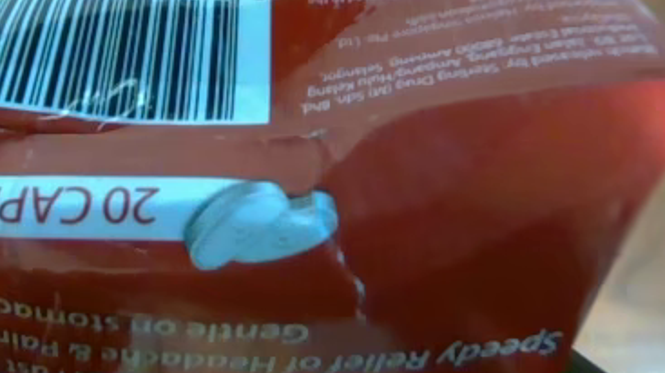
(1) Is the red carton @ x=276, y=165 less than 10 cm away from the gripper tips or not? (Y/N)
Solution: Y.
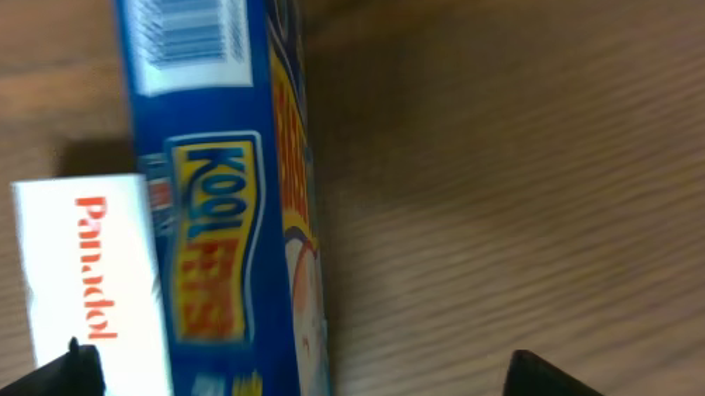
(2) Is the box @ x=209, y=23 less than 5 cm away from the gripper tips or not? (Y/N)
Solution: N.
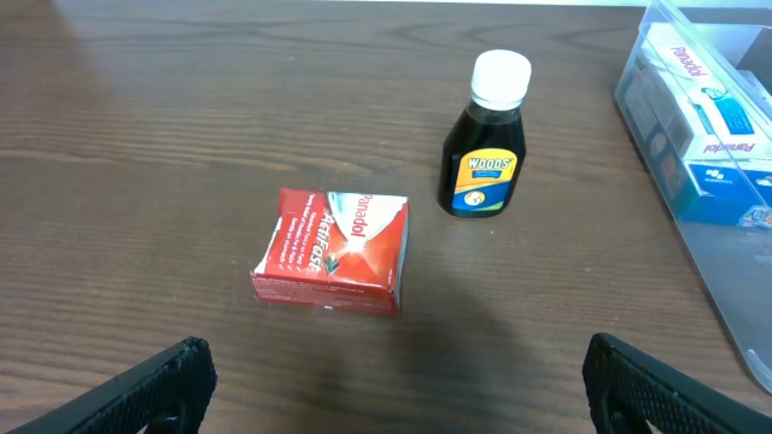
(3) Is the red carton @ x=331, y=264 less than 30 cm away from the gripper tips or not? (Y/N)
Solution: Y.
